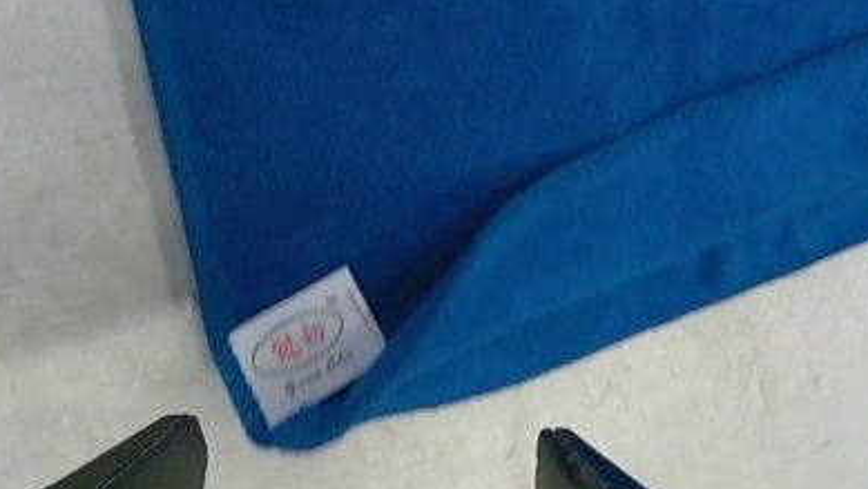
Q1. Which side would I find the blue towel at pixel (565, 65) on relative to my fingers, left or right?
(1) left
(2) right
A1. (2)

Q2. Find the depth of the small white care label at pixel (302, 349).
(1) 69 mm
(2) 39 mm
(3) 211 mm
(4) 121 mm
A2. (3)

Q3. pointing line of jaws within 20 mm of the small white care label at pixel (302, 349)
(1) No
(2) Yes
A3. (1)

